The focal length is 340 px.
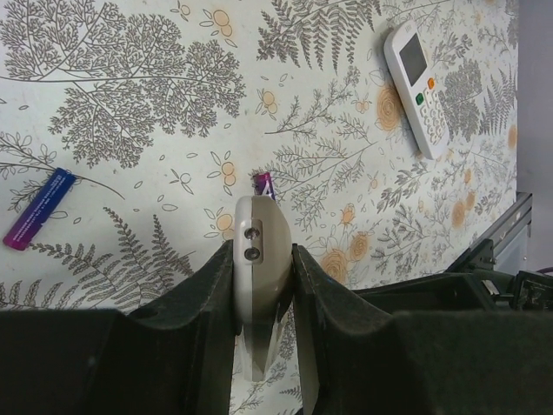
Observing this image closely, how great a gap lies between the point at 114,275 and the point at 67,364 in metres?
0.179

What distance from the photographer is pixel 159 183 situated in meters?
0.203

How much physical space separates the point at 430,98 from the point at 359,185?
0.121m

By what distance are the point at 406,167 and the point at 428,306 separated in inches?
8.54

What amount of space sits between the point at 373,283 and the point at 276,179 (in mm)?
174

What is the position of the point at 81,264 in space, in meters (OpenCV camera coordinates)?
(-0.105, 0.030, 0.180)

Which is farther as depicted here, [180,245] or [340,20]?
[340,20]

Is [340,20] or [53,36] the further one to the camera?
[340,20]

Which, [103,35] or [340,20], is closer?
[103,35]

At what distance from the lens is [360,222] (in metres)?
0.332

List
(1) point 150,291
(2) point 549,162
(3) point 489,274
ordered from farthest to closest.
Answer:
(2) point 549,162 → (3) point 489,274 → (1) point 150,291

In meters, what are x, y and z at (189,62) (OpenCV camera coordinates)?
(-0.053, -0.089, 0.207)

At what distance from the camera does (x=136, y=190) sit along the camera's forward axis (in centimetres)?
19.4

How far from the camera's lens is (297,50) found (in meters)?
0.259

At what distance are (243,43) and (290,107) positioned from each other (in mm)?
58

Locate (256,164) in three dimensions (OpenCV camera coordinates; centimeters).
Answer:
(-1.4, -3.1, 24.7)

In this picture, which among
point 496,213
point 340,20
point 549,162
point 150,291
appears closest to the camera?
point 150,291

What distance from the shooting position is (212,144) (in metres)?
0.222

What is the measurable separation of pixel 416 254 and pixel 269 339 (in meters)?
0.331

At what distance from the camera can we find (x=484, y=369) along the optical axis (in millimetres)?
31

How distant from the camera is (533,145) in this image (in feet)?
2.030

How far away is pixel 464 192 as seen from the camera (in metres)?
0.477

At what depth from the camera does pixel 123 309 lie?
19.7 cm
